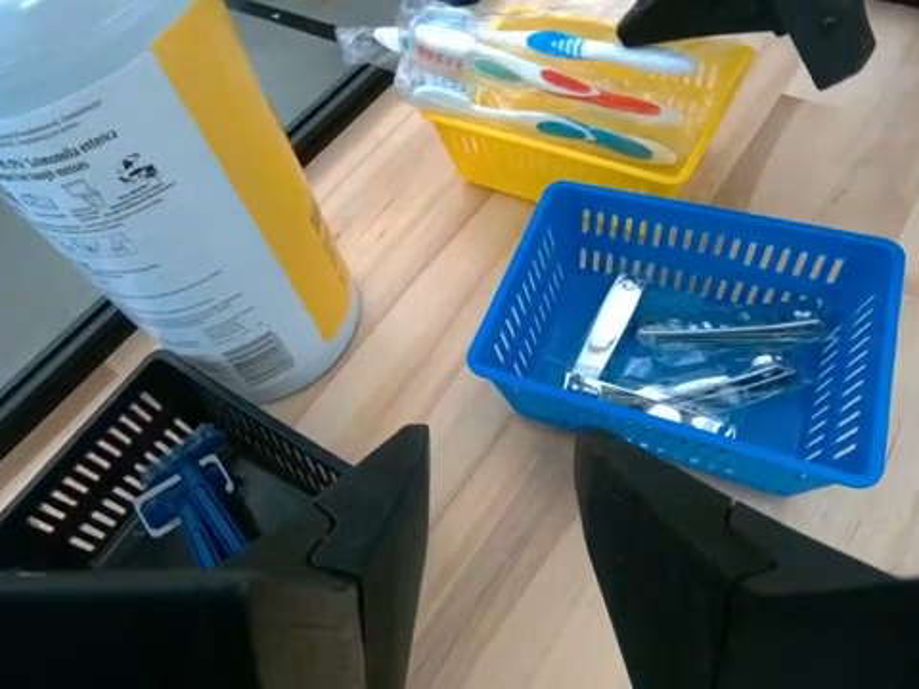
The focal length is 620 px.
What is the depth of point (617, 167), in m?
0.301
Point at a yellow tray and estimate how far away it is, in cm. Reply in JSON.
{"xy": [506, 159], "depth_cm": 34.8}
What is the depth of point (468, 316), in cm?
33.8
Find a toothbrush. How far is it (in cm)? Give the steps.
Pixel: (556, 44)
Edge pixels: (479, 32), (695, 64)
Span in the image = sqrt((695 - 479)**2 + (64 - 32)**2) = 218 px
Actual span ~ 12.4 cm
Depth = focal length * actual span / span in the image = 620 * 12.4 / 218 = 35.3 cm
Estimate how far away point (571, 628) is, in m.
0.249
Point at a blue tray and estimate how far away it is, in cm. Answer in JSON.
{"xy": [732, 257], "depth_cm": 28.9}
